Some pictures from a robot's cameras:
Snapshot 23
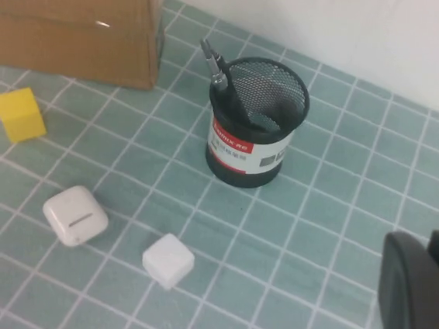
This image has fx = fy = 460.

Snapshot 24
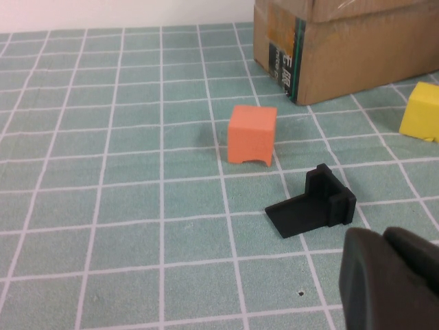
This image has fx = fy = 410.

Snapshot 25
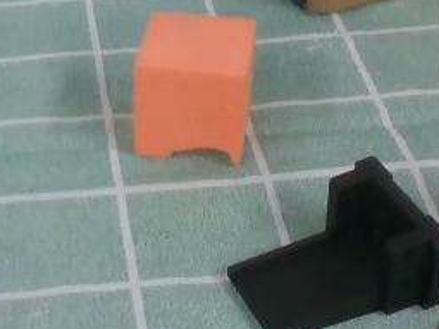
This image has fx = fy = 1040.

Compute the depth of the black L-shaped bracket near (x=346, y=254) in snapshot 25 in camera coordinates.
Its depth is about 30.9 cm.
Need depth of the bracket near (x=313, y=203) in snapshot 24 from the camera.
30.5 cm, roughly.
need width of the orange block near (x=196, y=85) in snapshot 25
About 3.8 cm across.
